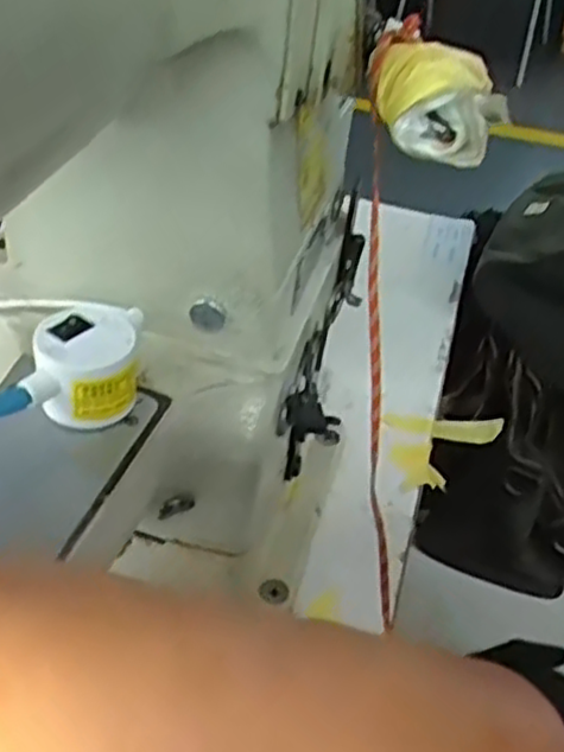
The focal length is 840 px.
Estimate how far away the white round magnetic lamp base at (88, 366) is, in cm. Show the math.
Opposite edges: (84, 303), (84, 430)
Actual size ≈ 4.7 cm
Size in the image = 430 - 303 = 127 px
Distance = focal length * actual size / size in the image = 840 * 4.7 / 127 = 31.1 cm
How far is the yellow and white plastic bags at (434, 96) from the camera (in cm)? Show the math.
Opposite edges: (375, 105), (507, 105)
Actual size ≈ 4.4 cm
Size in the image = 507 - 375 = 132 px
Distance = focal length * actual size / size in the image = 840 * 4.4 / 132 = 28.0 cm
